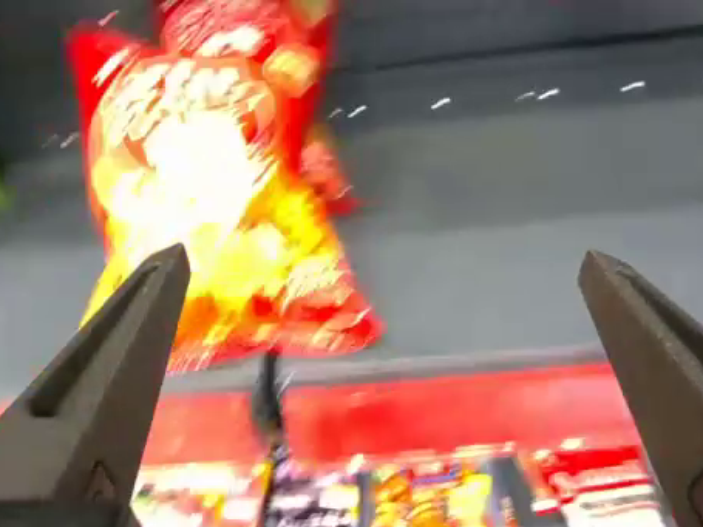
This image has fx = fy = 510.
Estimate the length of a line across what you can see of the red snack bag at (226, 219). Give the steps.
Actual span ~ 15.3 cm
Edge pixels: (217, 57), (235, 356)
Span in pixels = sqrt((235 - 217)**2 + (356 - 57)**2) = 300 px
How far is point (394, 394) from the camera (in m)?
0.230
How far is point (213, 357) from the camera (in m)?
0.245
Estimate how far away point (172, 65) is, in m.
0.257
